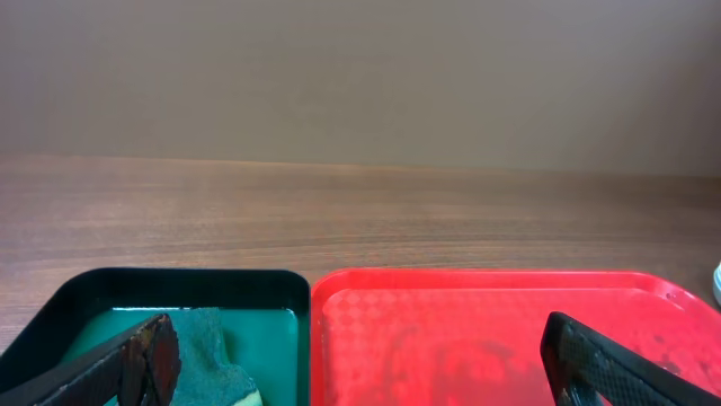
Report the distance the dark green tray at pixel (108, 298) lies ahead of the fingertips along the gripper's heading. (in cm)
15.8
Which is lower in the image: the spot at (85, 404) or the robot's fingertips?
the spot at (85, 404)
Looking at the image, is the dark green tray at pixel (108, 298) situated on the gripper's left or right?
left
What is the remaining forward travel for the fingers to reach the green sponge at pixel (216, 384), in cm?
8.1
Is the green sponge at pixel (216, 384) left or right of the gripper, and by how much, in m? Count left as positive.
+0.089
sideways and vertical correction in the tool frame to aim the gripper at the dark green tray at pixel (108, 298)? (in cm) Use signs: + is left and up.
+20.4, -12.5
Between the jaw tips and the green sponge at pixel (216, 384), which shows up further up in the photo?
the jaw tips
